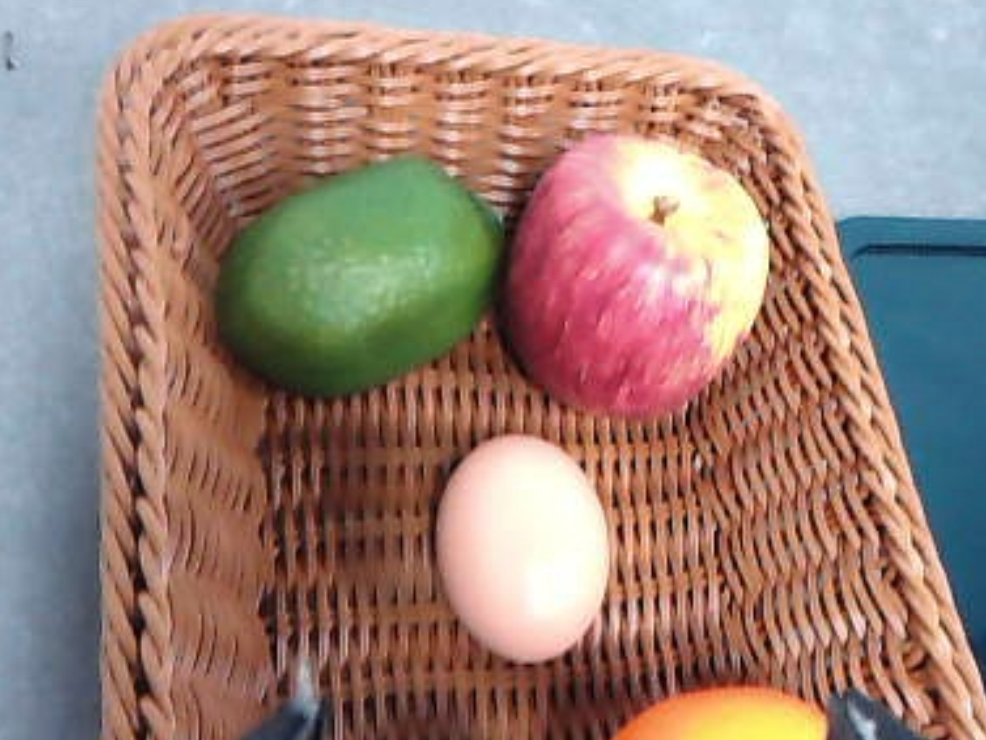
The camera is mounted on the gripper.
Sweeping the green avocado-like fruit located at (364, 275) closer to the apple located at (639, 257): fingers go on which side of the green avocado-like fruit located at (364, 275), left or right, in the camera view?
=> Left.
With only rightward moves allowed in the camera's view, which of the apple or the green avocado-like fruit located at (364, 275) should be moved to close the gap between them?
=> The green avocado-like fruit.
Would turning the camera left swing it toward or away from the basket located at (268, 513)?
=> Toward.
